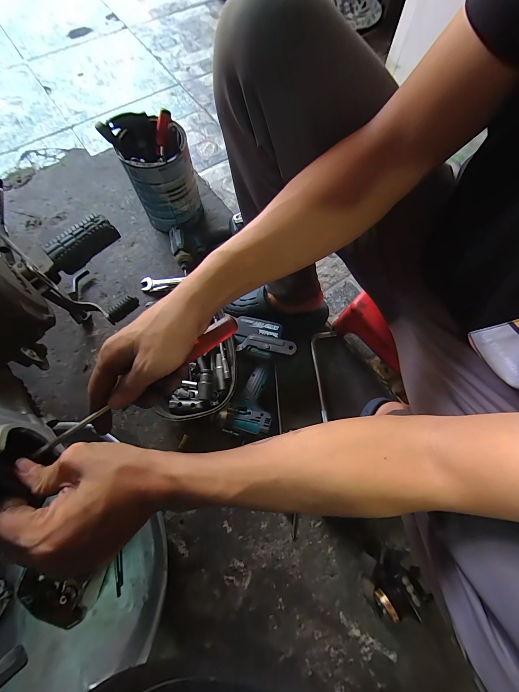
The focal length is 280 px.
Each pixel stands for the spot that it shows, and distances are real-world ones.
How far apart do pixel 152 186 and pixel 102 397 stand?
545 millimetres

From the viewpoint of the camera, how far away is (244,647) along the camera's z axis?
1.513 feet

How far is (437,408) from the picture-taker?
0.323 meters

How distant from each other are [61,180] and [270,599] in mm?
1144

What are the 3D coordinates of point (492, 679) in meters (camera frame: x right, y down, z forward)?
(0.156, 0.223, 0.185)

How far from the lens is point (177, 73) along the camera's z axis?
97.2 centimetres

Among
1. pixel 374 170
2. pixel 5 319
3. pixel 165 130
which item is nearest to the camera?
pixel 374 170

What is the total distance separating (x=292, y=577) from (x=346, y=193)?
2.018ft

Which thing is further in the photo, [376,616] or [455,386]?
[376,616]

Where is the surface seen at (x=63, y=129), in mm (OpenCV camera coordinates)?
(-622, -690, 879)

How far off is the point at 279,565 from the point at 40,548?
0.470 metres

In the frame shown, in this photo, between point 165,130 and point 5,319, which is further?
point 165,130

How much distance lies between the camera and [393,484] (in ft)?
0.720

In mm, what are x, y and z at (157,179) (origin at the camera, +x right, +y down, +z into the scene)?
(-223, -362, 602)

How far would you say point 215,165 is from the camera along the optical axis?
2.763 feet

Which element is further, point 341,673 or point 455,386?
point 341,673

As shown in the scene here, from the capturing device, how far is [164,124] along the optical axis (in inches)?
23.24

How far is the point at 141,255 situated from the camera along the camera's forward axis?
28.84 inches

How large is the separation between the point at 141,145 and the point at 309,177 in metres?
0.556

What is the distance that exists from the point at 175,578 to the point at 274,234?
1.934 ft

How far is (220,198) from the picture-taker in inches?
31.60

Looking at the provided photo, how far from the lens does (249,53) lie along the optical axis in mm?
234

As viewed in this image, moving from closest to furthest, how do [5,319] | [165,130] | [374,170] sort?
[374,170] → [5,319] → [165,130]
